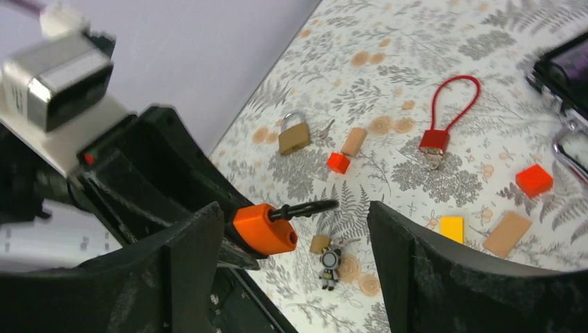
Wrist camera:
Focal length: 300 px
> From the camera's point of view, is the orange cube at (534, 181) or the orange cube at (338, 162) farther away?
the orange cube at (338, 162)
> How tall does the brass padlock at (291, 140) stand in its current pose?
1.6 centimeters
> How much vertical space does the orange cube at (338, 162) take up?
2.7 centimeters
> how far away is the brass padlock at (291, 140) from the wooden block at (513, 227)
37.8 centimeters
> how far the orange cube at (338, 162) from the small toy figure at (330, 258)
15.1 centimeters
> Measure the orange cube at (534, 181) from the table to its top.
2.5 centimeters
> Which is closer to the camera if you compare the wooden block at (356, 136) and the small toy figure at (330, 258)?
the small toy figure
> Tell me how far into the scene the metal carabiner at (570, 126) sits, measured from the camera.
32.3 centimeters
